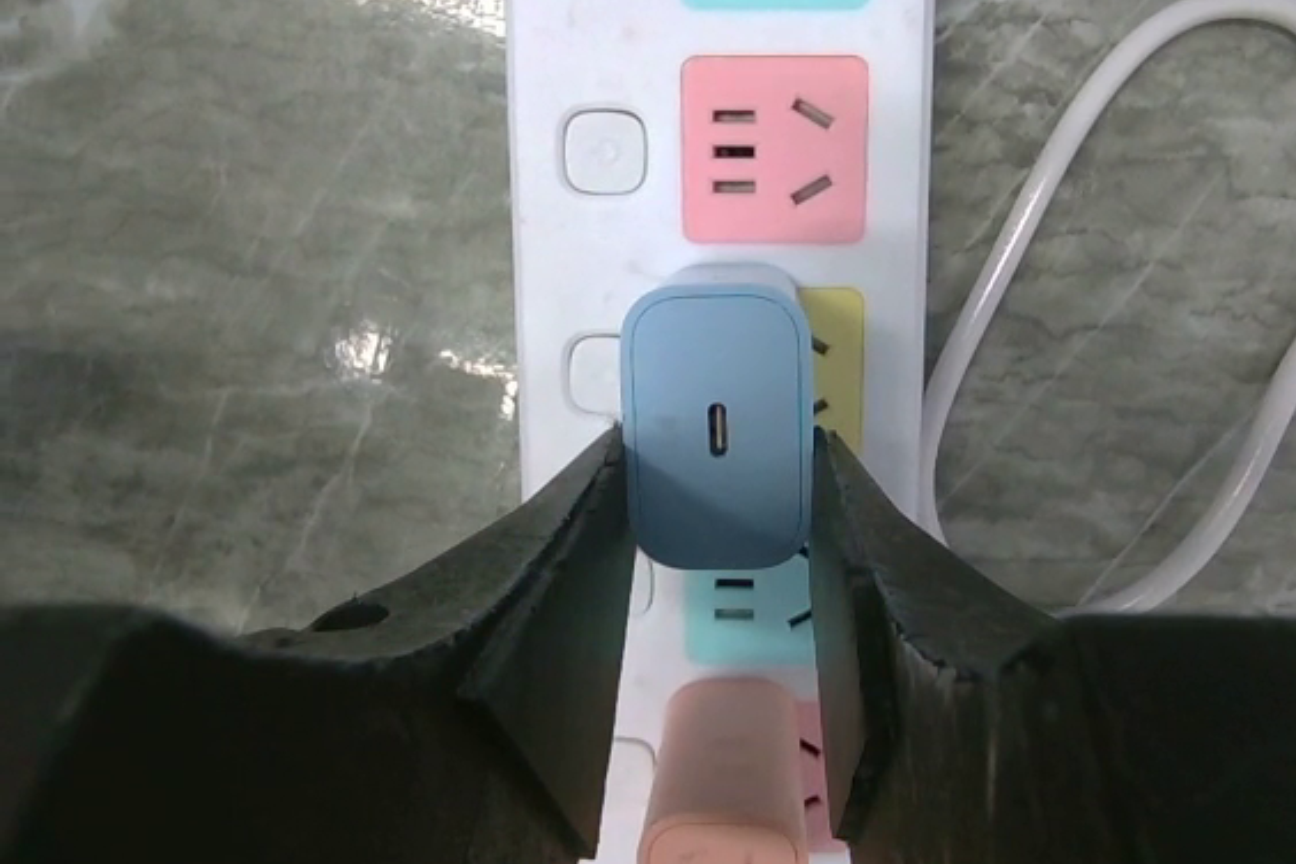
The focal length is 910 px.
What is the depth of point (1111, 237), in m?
0.20
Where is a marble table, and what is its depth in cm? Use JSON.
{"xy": [233, 256], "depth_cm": 20.1}
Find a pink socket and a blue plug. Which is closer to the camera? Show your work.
Pink socket: pixel (775, 145), depth ≈ 16.4 cm
Blue plug: pixel (718, 398), depth ≈ 13.0 cm
Depths: 13.0 < 16.4
Closer to the camera: blue plug
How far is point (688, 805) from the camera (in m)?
0.14
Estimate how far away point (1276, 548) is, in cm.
20.5
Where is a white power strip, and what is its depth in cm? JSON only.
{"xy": [603, 26], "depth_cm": 16.2}
